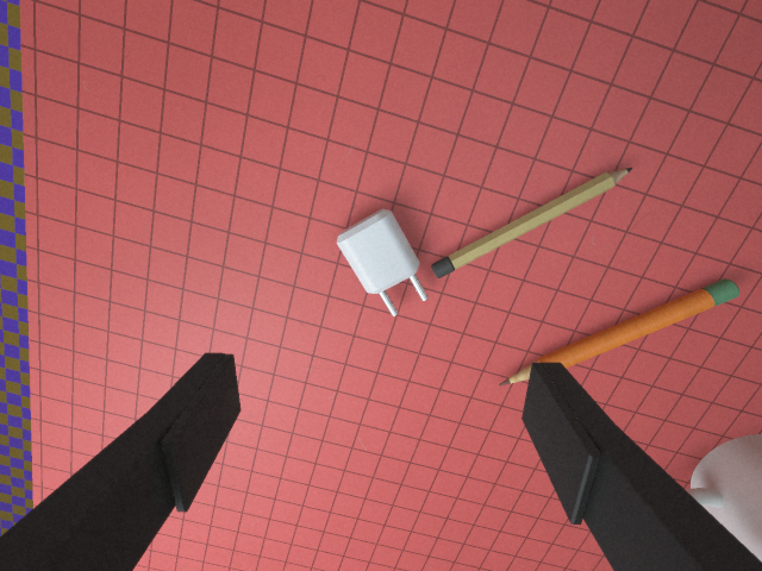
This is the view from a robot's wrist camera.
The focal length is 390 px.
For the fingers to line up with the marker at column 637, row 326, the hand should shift 141 mm to the right.
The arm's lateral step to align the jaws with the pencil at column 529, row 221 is 74 mm to the right.
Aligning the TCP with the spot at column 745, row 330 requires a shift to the right.
